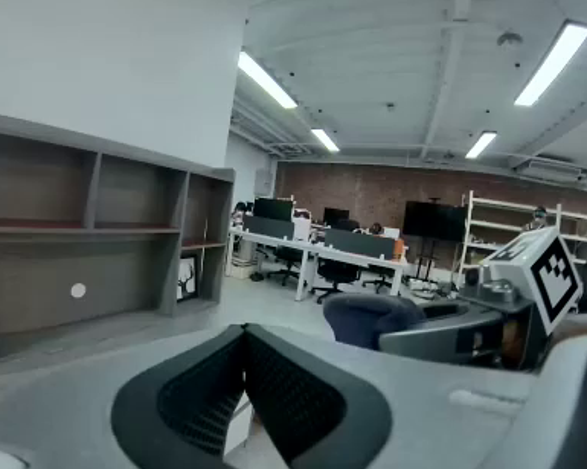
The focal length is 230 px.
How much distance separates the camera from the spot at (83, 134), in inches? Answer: Estimated at 18.0 in.
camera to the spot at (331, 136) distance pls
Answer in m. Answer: Around 4.717 m.
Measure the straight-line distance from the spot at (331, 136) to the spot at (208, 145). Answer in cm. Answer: My estimate is 430.5 cm.
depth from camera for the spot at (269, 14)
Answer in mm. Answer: I'd say 1596 mm.
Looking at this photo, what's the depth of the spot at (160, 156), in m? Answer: Approximately 0.712 m.
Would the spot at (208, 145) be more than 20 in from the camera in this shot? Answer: yes
